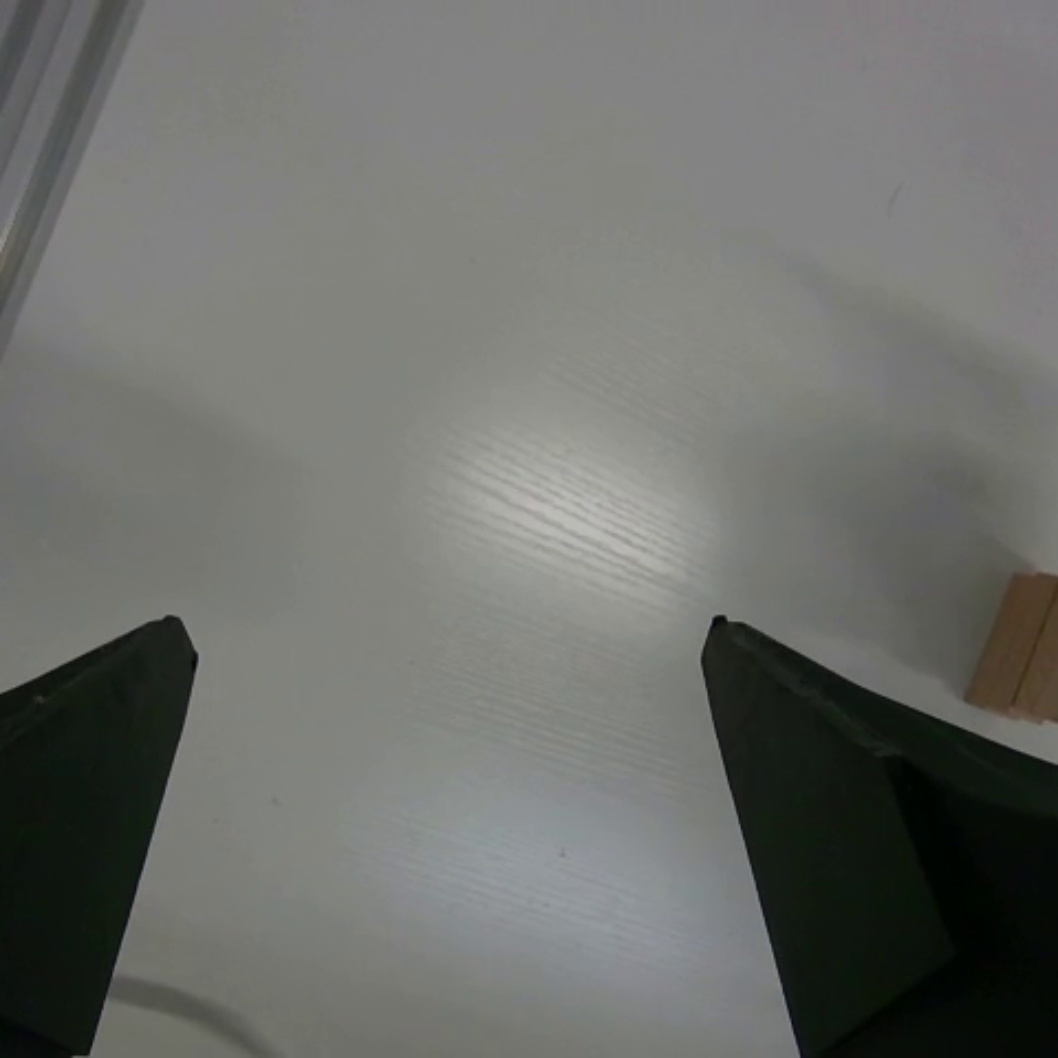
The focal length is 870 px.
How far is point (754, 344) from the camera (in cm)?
40.9
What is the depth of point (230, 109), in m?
0.35
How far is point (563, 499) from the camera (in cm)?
39.7
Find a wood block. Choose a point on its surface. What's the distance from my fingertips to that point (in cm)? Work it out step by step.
Where the fingertips would meet: at (443, 637), depth: about 14.9 cm
Wood block: at (1030, 594), depth: about 44.2 cm
Forward = object depth - fingertip depth = 44.2 - 14.9 = 29.3 cm
Right of the fingertips: about 28.9 cm
Down from the fingertips: about 1.5 cm
Total distance = sqrt(forward^2 + right^2 + down^2) = sqrt(29.3^2 + 28.9^2 + 1.5^2) = 41.2 cm
